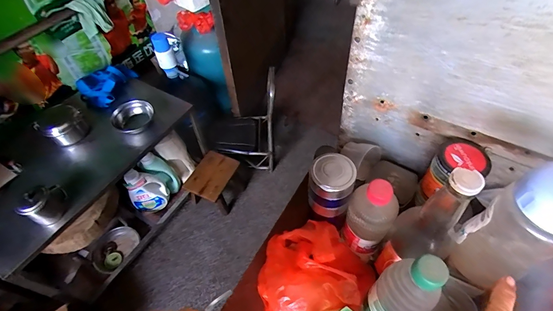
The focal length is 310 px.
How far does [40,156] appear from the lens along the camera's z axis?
3.568ft

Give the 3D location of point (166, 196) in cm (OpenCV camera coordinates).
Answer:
(-51.4, 19.2, 143.4)

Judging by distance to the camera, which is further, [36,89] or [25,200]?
[36,89]

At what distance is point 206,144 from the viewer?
1482 mm

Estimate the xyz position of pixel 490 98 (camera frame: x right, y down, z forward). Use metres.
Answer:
(0.258, -0.069, 0.371)

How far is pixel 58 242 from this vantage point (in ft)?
3.605

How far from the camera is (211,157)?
142.3cm

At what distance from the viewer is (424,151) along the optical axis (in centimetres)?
48.4

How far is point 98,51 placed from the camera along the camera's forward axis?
4.350ft

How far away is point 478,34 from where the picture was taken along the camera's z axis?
33.1 centimetres

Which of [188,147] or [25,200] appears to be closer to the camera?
[25,200]

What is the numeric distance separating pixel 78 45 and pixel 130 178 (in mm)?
572

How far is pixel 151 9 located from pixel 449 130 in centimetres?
146.3

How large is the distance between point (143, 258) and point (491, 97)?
1343 millimetres

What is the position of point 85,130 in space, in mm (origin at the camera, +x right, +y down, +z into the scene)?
(-683, -88, 1103)

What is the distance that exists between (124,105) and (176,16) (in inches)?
22.84

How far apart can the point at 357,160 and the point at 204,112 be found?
1.151 m

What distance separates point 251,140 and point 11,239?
3.131ft

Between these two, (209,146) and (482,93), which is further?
(209,146)

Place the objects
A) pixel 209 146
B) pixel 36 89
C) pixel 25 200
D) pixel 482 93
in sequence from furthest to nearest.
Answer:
1. pixel 209 146
2. pixel 36 89
3. pixel 25 200
4. pixel 482 93

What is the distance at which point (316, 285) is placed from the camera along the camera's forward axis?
431mm

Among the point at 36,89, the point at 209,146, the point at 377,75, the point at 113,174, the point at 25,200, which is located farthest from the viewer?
the point at 209,146

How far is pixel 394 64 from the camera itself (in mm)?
412
